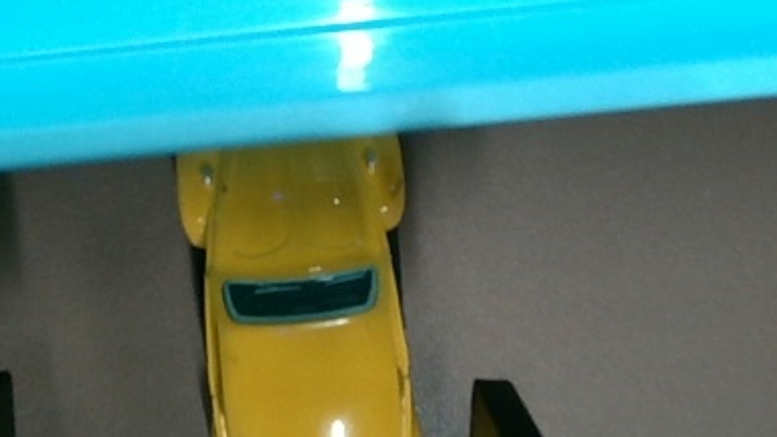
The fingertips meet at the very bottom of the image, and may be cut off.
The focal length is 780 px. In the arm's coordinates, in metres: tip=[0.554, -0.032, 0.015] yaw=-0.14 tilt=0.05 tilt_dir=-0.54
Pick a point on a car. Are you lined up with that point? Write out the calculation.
Car: at (307, 399)
Where the gripper would land: (244, 422)
Error right in the image ≈ 0.014 m
Error up in the image ≈ 0.011 m
Image right, in the arm's axes = (cos(yaw), sin(yaw)) = (cos(-0.14), sin(-0.14)) = (0.990, -0.140)
Image up, in the arm's axes = (-sin(yaw), cos(yaw)) = (0.140, 0.990)
Move = error right · image right + error up · image up = 0.014 · (0.990, -0.140) + 0.011 · (0.140, 0.990) = (0.015, 0.009) m
Goal = tip + move = (0.554, -0.032) + (0.015, 0.009) = (0.569, -0.023) m
Length of the move = √(0.015² + 0.009²) = 0.017 m
Lined up (within 0.02 m)? 0.017 < 0.02, so yes
